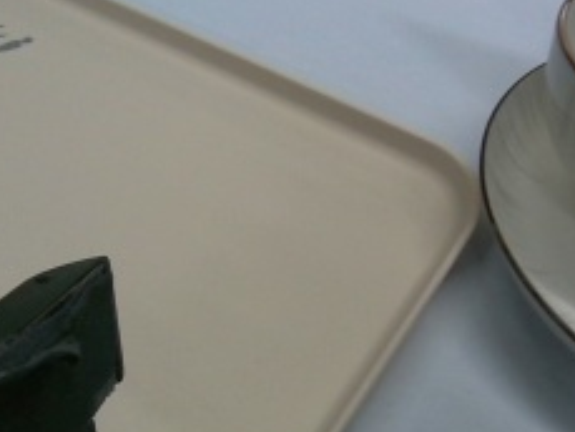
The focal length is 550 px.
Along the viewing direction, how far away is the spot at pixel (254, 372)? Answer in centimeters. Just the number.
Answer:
17.7
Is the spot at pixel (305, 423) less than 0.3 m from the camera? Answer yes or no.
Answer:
yes
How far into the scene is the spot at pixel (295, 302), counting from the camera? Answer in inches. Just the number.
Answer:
7.6
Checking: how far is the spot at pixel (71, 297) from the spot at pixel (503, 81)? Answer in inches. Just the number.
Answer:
9.8
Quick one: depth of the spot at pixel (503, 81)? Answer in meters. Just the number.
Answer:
0.270
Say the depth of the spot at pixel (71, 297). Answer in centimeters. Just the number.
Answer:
7.7
